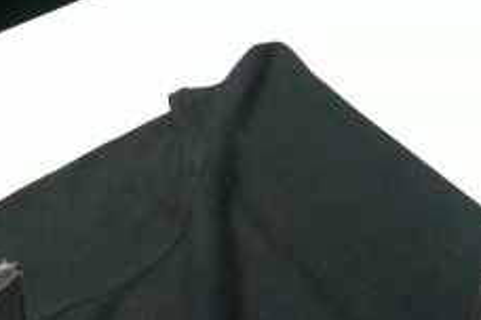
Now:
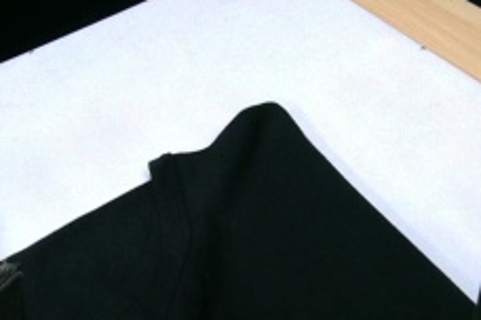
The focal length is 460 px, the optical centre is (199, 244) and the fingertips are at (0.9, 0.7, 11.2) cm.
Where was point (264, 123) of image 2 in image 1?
[272, 58]
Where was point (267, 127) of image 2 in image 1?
[274, 62]
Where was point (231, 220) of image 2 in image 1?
[244, 138]
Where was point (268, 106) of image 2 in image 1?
[274, 45]
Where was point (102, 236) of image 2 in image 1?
[128, 156]
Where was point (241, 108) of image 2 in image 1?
[250, 45]
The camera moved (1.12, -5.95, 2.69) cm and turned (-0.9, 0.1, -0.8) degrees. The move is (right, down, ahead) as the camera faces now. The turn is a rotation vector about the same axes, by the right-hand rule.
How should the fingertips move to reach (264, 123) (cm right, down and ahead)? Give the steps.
Match in image 1: (272, 58)
Lens distortion: small
With the camera's turn undone = (272, 58) rotated by (0.9, -0.1, 0.8) degrees = (274, 51)
Disparity in y = 51 - 123 = -72 px
Pixels from centre = 51 - 244 = -193 px
Depth = (focal length * move down - pixels from centre * move ahead) / disparity = (460 * (-5.95) - (-193) * 2.69) / (-72) = (-2737 - (-519.17)) / (-72) = -2217.83 / (-72) = 30.8 cm
Right of the camera = (x - centre x) * depth / focal length = (264 - 199) * 30.8 / 460 = 4.4 cm
Down from the camera = (y - centre y) * depth / focal length = (123 - 244) * 30.8 / 460 = -8.1 cm
From the fingertips = (right, down, depth) - fingertips = (4.4, -8.1, 30.8) - (0.9, 0.7, 11.2) = (3.5, -8.8, 19.6) cm
Is that point where the fingertips would close? no
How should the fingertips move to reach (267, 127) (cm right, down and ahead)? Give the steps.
Match in image 1: (274, 62)
Lens distortion: small
With the camera's turn undone = (274, 62) rotated by (0.9, -0.1, 0.8) degrees = (276, 55)
Disparity in y = 55 - 127 = -72 px
Pixels from centre = 55 - 244 = -189 px
Depth = (focal length * move down - pixels from centre * move ahead) / disparity = (460 * (-5.95) - (-189) * 2.69) / (-72) = (-2737 - (-508.41)) / (-72) = -2228.59 / (-72) = 31.0 cm
Right of the camera = (x - centre x) * depth / focal length = (267 - 199) * 31.0 / 460 = 4.6 cm
Down from the camera = (y - centre y) * depth / focal length = (127 - 244) * 31.0 / 460 = -7.9 cm
From the fingertips = (right, down, depth) - fingertips = (4.6, -7.9, 31.0) - (0.9, 0.7, 11.2) = (3.7, -8.6, 19.8) cm
Is that point where the fingertips would close? no
